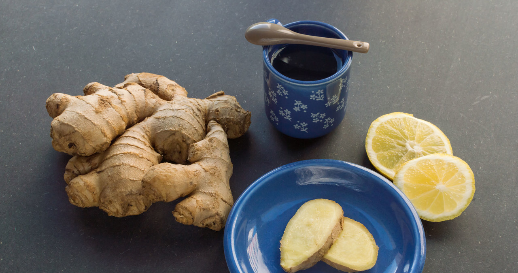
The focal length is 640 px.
Question: how far is it the blue ceramic mug at (306, 92) to the lemon slice at (402, 141)
(Unit: inches)
Answer: About 3.7 in apart.

Question: how far is it the ginger root at (143, 143) to the spot at pixel (259, 163)
(Unit: inches)
Answer: About 3.9 in apart.

Question: how far is it the spot at pixel (229, 50) to the mug rim at (317, 81)
(Unit: inches)
Answer: About 6.5 in apart.

